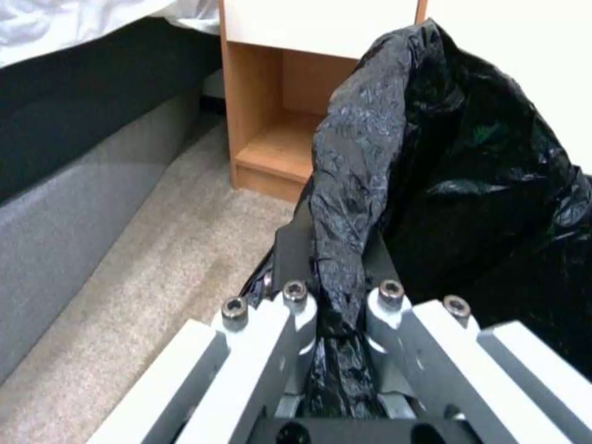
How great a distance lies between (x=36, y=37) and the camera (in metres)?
0.36

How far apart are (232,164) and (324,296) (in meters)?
0.69

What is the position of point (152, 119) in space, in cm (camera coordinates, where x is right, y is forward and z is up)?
(-34.5, 72.1, 18.1)

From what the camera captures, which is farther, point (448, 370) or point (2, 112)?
point (2, 112)

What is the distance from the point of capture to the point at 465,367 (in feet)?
0.21

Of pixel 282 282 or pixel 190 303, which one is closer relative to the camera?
pixel 282 282

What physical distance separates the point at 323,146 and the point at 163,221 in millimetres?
649

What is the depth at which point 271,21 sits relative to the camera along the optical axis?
0.57m

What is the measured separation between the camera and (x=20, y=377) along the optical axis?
17.13 inches

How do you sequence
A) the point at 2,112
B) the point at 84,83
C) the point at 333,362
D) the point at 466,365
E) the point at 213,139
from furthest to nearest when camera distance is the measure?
1. the point at 213,139
2. the point at 84,83
3. the point at 2,112
4. the point at 333,362
5. the point at 466,365

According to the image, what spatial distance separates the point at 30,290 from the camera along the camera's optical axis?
44.6cm

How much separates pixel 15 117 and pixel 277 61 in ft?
2.03

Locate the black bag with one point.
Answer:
[395,160]

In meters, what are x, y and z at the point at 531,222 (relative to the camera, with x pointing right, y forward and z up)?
(0.149, 0.187, -0.002)

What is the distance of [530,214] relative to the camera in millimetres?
185

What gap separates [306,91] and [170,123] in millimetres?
399

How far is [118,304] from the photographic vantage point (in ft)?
1.73

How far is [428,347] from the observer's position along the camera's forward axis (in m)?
0.07
